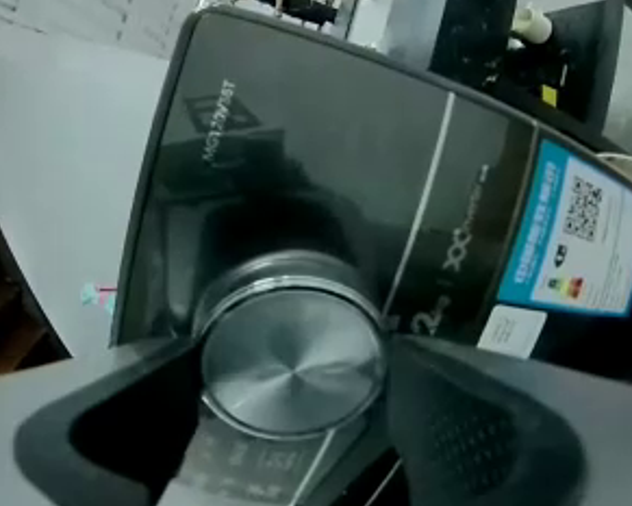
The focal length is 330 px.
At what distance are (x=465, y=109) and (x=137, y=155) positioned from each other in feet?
5.19

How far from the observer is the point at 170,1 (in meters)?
3.74

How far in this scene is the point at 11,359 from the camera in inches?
47.97

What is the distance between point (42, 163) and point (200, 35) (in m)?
1.74

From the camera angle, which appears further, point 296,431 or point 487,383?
point 296,431

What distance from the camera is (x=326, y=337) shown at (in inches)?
3.98

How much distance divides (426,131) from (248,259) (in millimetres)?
75

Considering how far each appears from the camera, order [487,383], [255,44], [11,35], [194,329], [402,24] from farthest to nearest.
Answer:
[11,35]
[402,24]
[194,329]
[255,44]
[487,383]

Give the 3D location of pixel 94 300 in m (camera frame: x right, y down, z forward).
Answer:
(-0.397, 0.104, 0.532)

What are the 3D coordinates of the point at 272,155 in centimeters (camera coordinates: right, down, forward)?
(-1.4, -3.1, 9.9)

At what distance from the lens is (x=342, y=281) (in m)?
0.10

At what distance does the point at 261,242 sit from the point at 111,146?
1.59 m

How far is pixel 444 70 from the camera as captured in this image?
1.544 feet

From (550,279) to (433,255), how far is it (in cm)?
6.3

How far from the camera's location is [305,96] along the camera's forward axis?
0.10 meters

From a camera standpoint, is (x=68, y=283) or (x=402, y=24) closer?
(x=402, y=24)

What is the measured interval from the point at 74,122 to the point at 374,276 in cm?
169.0

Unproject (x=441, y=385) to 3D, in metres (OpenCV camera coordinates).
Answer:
(0.029, 0.032, 0.076)

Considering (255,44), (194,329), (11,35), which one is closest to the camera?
(255,44)

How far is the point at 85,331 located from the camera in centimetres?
158.4

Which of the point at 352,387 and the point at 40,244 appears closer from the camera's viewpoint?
the point at 352,387

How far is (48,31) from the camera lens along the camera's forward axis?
1.62 meters

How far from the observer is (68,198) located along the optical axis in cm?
131.9
